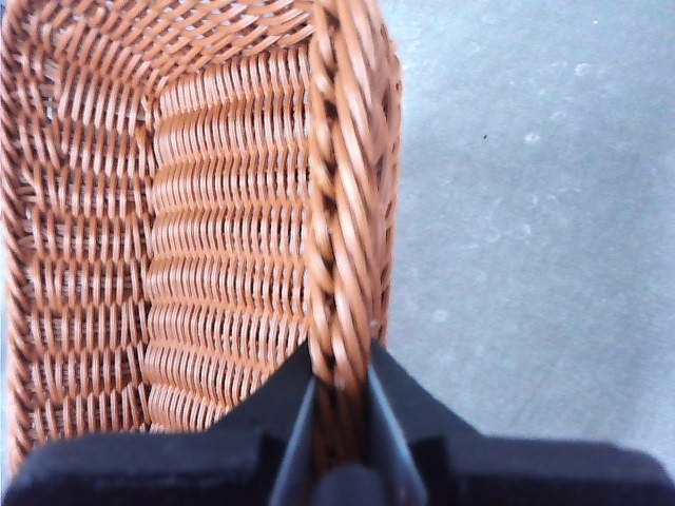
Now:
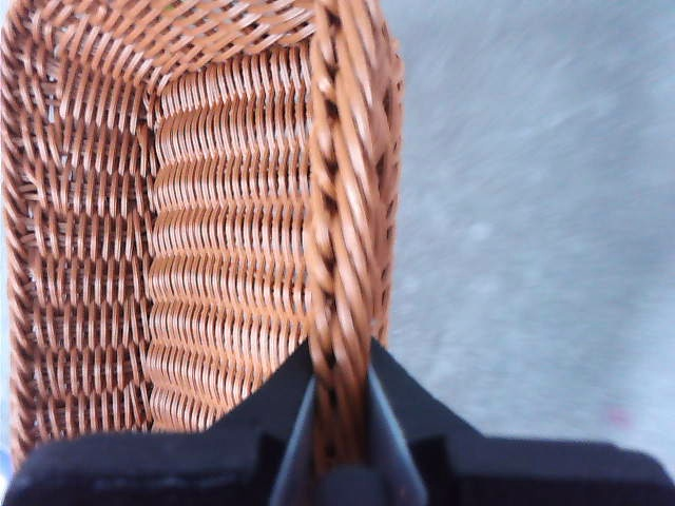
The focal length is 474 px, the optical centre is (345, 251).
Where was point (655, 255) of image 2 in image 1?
[564, 334]
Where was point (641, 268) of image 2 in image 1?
[555, 343]
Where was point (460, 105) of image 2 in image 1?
[425, 224]
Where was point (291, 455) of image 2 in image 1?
on the gripper
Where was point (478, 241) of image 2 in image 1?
[438, 322]
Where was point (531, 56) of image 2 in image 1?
[473, 194]
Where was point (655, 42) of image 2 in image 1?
[556, 190]
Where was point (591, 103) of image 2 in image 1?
[515, 228]
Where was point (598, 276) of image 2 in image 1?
[525, 349]
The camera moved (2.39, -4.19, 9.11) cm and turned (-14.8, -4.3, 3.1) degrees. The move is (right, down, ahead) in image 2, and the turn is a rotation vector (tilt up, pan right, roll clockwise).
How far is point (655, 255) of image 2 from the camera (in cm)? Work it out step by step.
Same point in image 1: (564, 334)
Lens distortion: small
Without the rotation = (564, 334) rotated by (14.8, 4.3, -3.1) degrees = (608, 198)
Shift in y = 198 - 255 = -57 px
Pixels from centre = 198 - 251 = -53 px
Depth = (focal length * move down - pixels from centre * move ahead) / shift = (474 * (-4.19) - (-53) * 9.11) / (-57) = (-1986.06 - (-482.83)) / (-57) = -1503.23 / (-57) = 26.4 cm
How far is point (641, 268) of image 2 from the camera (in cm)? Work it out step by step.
Same point in image 1: (555, 343)
Lens distortion: small
Without the rotation = (555, 343) rotated by (14.8, 4.3, -3.1) degrees = (597, 208)
Shift in y = 208 - 268 = -60 px
Pixels from centre = 208 - 251 = -43 px
Depth = (focal length * move down - pixels from centre * move ahead) / shift = (474 * (-4.19) - (-43) * 9.11) / (-60) = (-1986.06 - (-391.73)) / (-60) = -1594.33 / (-60) = 26.6 cm
